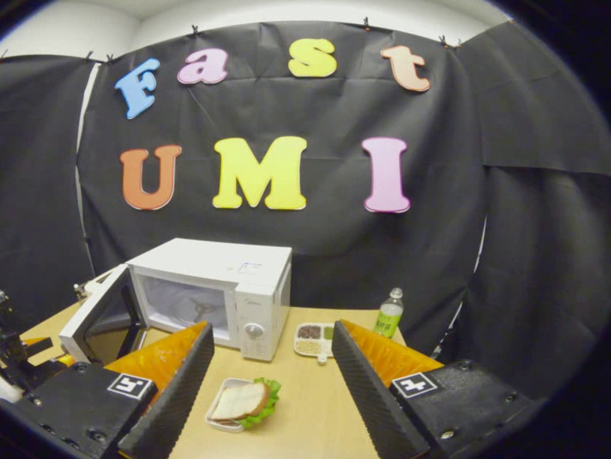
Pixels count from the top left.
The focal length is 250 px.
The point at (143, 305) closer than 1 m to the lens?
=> yes
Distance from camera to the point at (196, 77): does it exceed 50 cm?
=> yes
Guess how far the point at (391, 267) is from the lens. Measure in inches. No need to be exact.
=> 34 in
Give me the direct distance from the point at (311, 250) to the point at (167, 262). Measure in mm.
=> 501 mm
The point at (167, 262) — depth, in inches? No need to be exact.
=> 21 in
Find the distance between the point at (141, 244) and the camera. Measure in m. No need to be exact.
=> 0.89 m
